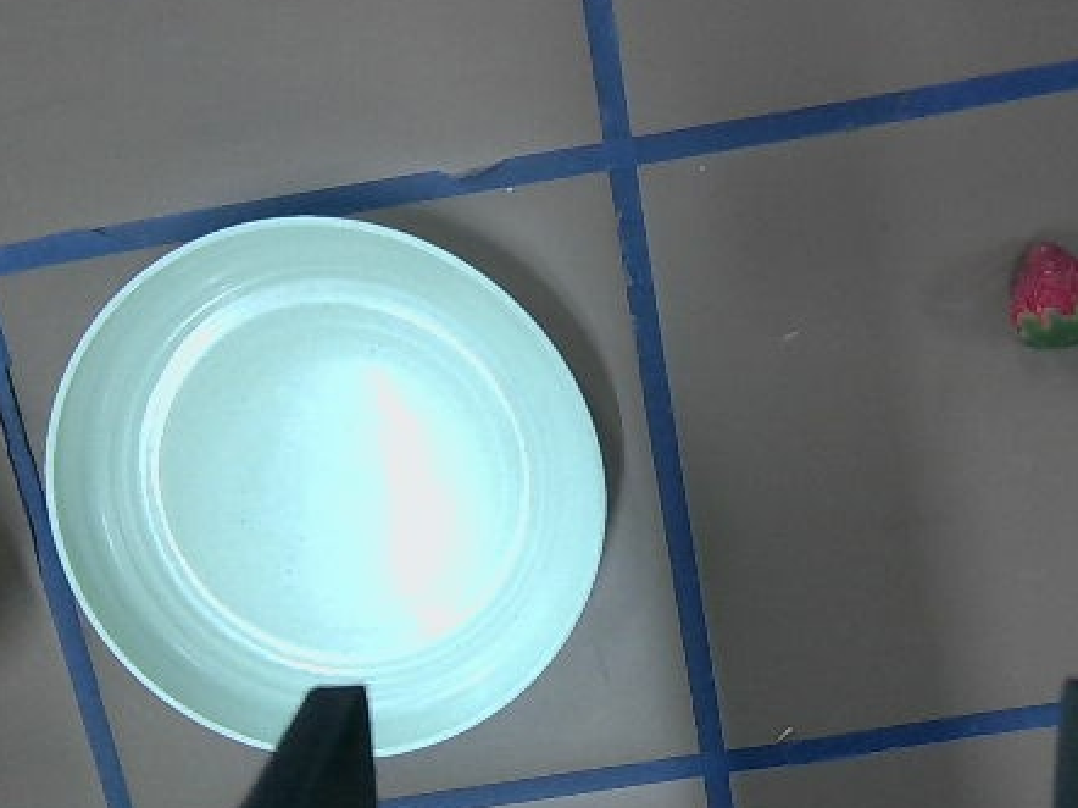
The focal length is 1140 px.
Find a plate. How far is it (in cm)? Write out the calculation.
Location: (323, 474)
Edges: (46, 472), (604, 496)
Apparent size = √((604 - 46)² + (496 - 472)²) = 559 px
Actual size ≈ 19.9 cm
Depth = focal length × actual size / apparent size = 1140 × 19.9 / 559 = 40.6 cm
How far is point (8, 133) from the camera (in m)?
0.40
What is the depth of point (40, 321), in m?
0.42
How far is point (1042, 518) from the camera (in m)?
0.43
